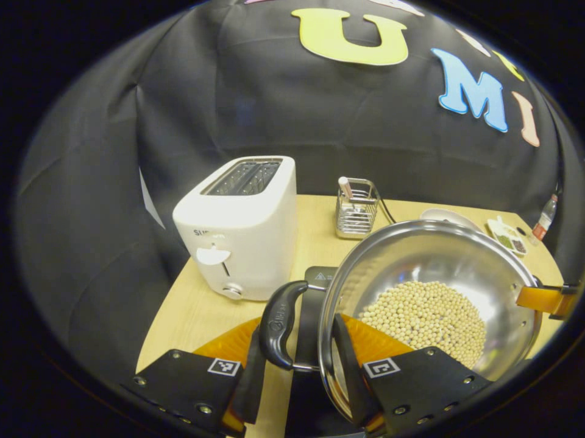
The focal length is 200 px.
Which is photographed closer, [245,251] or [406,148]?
[245,251]

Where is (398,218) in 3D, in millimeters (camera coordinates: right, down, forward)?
(277, -4, 458)

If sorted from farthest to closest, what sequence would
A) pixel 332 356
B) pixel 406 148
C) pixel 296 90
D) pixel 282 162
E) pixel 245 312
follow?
1. pixel 406 148
2. pixel 296 90
3. pixel 282 162
4. pixel 245 312
5. pixel 332 356

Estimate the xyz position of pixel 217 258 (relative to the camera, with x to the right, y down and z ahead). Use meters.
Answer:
(-0.070, 0.041, 0.170)

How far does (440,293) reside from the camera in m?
0.170

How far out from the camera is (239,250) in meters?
0.177

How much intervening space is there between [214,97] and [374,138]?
46.2 cm

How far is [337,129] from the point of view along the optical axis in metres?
0.456

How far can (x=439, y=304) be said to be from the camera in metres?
0.157

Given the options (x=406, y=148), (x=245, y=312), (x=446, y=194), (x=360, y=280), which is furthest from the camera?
(x=446, y=194)

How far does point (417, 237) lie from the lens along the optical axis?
0.189m

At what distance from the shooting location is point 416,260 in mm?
195

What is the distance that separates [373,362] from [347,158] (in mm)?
535

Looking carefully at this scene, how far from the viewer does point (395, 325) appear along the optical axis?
14.8 cm

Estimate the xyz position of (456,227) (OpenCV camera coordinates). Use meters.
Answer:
(0.203, 0.010, 0.180)

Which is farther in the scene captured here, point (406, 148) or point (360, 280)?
point (406, 148)

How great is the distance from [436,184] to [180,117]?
840mm

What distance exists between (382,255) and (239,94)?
530 millimetres

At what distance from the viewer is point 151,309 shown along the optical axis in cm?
45.6

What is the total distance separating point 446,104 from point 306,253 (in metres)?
0.638

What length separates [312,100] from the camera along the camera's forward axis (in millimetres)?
410

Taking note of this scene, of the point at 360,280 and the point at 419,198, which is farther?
the point at 419,198

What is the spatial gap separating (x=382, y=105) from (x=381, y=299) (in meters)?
0.519
